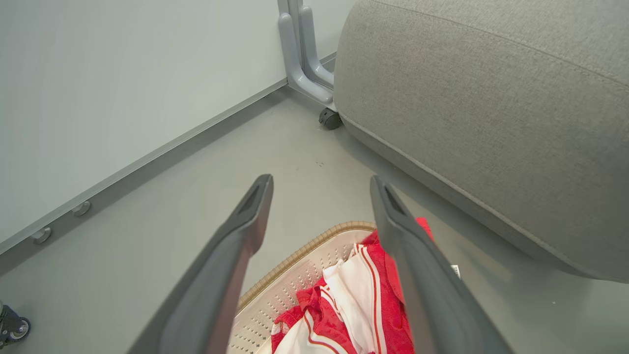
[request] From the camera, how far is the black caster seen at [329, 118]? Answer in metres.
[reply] About 0.623 m from the camera.
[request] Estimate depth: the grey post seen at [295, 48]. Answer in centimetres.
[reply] That's 62.0 cm.
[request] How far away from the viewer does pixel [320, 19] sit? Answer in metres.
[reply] Around 0.654 m.
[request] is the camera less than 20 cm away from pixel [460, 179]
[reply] No.
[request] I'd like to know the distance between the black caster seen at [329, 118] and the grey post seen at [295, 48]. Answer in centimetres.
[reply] Approximately 20.3 cm.
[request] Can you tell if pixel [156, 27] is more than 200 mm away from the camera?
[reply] Yes.
